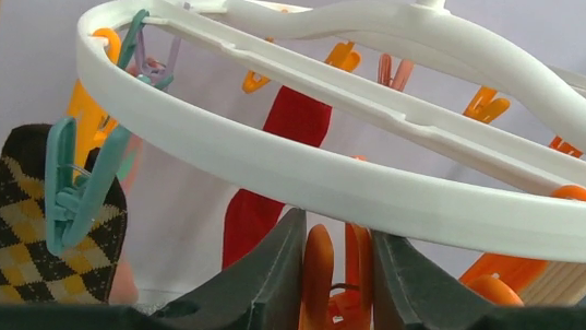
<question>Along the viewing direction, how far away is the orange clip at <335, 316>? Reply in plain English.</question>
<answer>Its depth is about 13.7 cm.</answer>
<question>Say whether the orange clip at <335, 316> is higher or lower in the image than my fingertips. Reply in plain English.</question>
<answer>The orange clip at <335, 316> is lower in the image.</answer>
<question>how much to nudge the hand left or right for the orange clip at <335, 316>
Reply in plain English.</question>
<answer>Close to 0.1 cm to the left.</answer>
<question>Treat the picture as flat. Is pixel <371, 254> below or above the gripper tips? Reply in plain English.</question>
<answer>In the picture, pixel <371, 254> is below the gripper tips.</answer>
